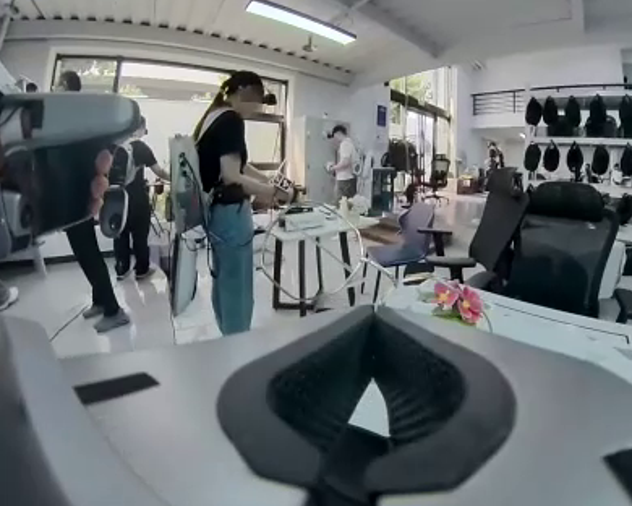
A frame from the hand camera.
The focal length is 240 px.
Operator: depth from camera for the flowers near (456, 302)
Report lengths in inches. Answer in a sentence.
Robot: The camera is separated from the flowers near (456, 302) by 14.6 in.
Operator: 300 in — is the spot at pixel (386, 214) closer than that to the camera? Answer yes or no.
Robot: yes
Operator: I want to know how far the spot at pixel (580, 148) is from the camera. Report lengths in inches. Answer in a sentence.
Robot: The spot at pixel (580, 148) has a depth from the camera of 45.8 in.
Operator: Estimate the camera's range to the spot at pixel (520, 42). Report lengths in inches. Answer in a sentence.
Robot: From the viewpoint of this photo, the spot at pixel (520, 42) is 57.2 in away.
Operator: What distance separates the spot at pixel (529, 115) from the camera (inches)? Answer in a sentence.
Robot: The estimated depth of the spot at pixel (529, 115) from the camera is 55.8 in.
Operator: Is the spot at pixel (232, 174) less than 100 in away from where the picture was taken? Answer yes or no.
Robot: yes
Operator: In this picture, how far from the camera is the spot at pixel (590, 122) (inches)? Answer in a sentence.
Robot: Along the camera's viewing axis, the spot at pixel (590, 122) is 40.3 in out.
